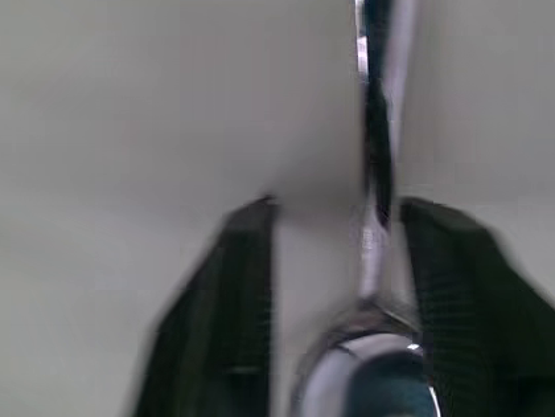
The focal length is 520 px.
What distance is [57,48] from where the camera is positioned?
8.7cm

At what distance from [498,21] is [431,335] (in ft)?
0.176

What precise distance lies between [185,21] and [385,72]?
35 mm

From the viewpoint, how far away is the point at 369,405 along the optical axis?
9.3 centimetres

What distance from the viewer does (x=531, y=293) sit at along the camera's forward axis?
0.233 ft

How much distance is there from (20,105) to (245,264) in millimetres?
52

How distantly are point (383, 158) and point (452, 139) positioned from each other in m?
0.013

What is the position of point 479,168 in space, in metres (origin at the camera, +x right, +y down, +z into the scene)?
(0.039, -0.008, 0.103)

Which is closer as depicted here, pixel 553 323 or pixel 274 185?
pixel 553 323

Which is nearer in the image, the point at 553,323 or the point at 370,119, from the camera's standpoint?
the point at 553,323

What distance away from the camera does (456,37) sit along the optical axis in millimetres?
88

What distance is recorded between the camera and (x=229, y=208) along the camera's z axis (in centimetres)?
10.3

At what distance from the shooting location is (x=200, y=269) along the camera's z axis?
0.244ft

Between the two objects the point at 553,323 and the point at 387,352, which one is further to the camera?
the point at 387,352

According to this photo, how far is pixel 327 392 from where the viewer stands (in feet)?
0.322

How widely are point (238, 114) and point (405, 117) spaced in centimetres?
3.0

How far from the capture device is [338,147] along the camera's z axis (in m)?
0.097

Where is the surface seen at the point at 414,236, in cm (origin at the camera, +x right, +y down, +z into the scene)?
(2.2, 0.4, 8.4)

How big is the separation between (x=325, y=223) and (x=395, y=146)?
20mm

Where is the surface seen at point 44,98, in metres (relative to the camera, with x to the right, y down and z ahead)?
(-0.042, -0.020, 0.091)

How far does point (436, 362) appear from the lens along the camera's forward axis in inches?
3.21
